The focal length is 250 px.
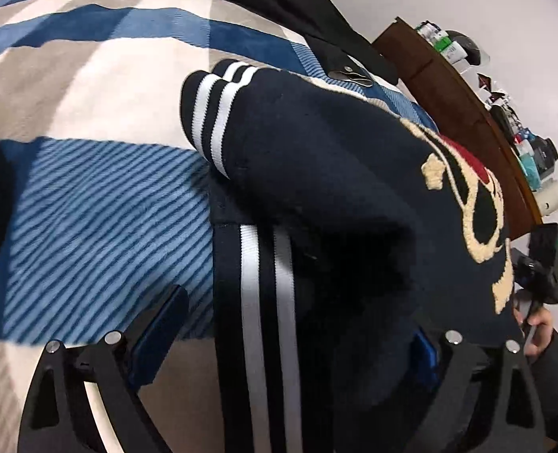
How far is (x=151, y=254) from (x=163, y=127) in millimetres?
113

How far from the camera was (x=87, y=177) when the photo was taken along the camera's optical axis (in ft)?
0.428

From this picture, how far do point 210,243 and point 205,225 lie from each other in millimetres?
14

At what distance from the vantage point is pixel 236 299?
145 millimetres

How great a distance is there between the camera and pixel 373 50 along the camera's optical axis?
54.2cm

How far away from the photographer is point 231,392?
122 millimetres

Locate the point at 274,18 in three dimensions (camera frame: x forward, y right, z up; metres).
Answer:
(0.393, -0.011, 0.459)

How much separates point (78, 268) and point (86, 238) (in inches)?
0.77

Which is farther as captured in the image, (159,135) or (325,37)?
(325,37)

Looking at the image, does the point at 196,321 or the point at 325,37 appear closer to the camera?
the point at 196,321

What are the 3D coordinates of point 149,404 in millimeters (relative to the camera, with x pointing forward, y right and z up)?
(101, -77, -105)

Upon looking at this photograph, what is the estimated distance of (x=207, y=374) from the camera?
12.6cm

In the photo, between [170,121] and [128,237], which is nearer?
[128,237]

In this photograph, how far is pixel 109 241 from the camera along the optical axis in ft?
0.409

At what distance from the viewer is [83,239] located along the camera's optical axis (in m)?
0.115

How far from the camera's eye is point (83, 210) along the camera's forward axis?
0.397 ft

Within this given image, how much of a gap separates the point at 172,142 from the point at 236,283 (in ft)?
0.410
